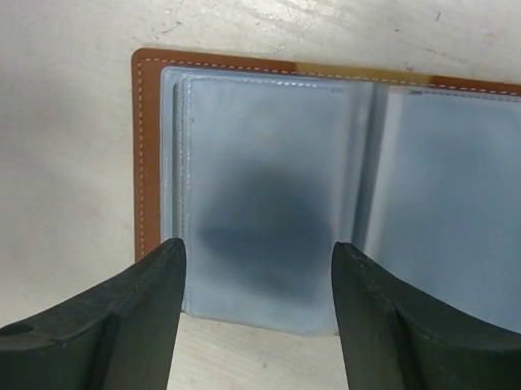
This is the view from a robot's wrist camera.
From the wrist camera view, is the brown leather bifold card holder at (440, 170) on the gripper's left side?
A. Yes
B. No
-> B
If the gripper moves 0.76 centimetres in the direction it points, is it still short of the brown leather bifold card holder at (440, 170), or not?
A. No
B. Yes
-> B
